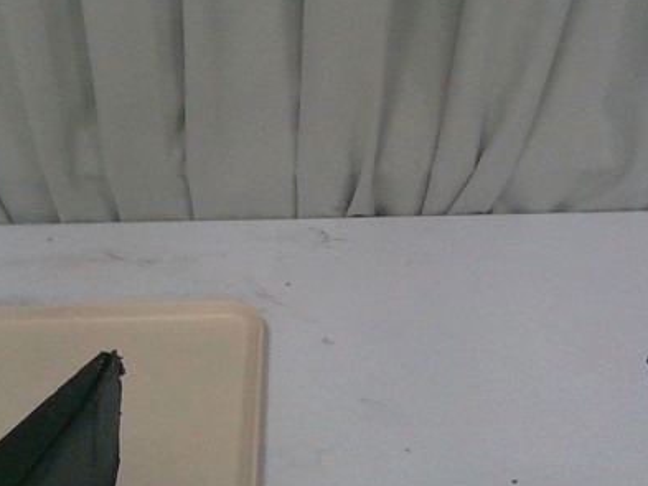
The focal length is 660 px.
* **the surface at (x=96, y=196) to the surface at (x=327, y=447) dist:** 33.4 centimeters.
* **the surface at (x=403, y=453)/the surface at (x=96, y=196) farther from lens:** The surface at (x=96, y=196).
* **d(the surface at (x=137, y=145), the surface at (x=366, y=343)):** 25.8 centimeters.
